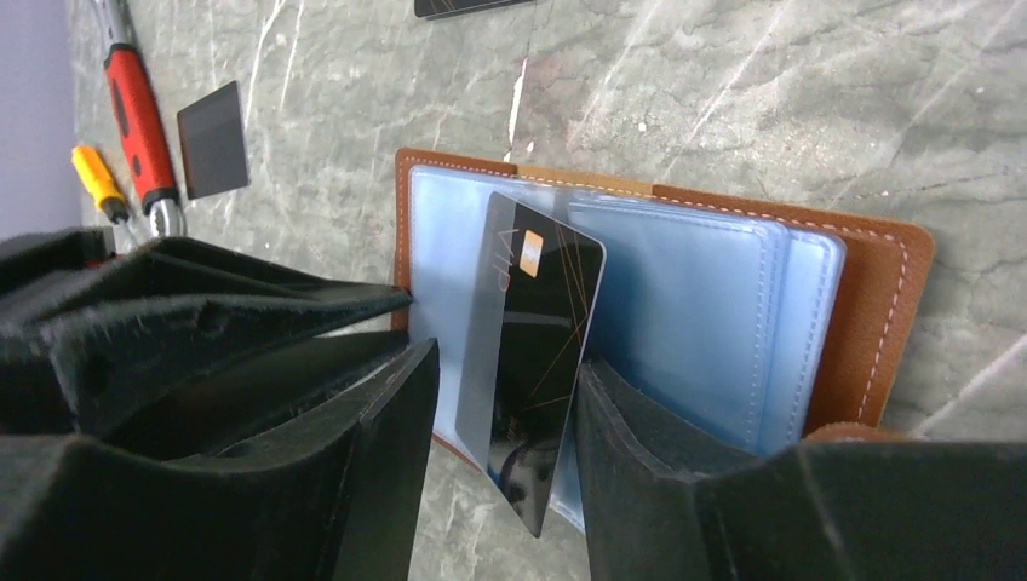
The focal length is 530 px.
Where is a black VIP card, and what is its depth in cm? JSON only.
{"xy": [546, 259], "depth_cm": 13.5}
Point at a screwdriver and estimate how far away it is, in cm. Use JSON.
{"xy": [144, 144], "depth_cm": 32.8}
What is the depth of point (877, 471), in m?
0.03
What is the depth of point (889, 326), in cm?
10.3
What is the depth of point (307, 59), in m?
0.23
